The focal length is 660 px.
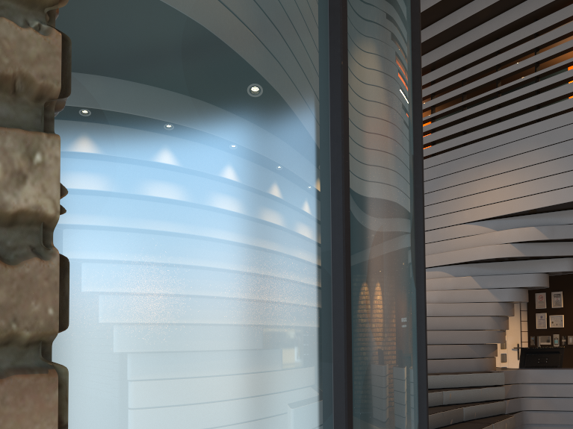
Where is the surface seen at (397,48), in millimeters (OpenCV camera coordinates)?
(254, -376, 1559)

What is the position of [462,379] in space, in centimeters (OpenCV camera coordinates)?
(213, 198, 770)

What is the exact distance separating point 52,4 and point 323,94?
27.3 inches

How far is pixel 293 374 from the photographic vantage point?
1027 millimetres

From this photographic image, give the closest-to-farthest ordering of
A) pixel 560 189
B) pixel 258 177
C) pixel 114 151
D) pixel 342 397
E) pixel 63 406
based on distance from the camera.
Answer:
pixel 63 406
pixel 114 151
pixel 258 177
pixel 342 397
pixel 560 189

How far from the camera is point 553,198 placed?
7.67m

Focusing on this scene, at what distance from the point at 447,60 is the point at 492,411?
4.88 metres

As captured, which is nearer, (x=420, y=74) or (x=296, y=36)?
(x=296, y=36)

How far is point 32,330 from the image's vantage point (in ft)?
1.58

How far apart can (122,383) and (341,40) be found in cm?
72

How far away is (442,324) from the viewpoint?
8279 mm

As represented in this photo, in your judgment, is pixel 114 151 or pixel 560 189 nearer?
pixel 114 151

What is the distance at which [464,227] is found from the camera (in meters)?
8.82

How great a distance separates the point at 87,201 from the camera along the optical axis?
831 millimetres

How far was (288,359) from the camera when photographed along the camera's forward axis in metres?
1.02

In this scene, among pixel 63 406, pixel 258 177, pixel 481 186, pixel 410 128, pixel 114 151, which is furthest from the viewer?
pixel 481 186

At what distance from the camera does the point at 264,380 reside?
3.20 feet

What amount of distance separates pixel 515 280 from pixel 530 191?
118 centimetres

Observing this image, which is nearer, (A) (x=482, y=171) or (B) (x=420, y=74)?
(B) (x=420, y=74)

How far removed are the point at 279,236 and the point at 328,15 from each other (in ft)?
1.44

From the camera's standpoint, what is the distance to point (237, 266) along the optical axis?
3.19ft

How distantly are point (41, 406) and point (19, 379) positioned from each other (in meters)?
0.03

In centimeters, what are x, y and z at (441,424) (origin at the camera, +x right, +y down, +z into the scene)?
(167, 224, 679)
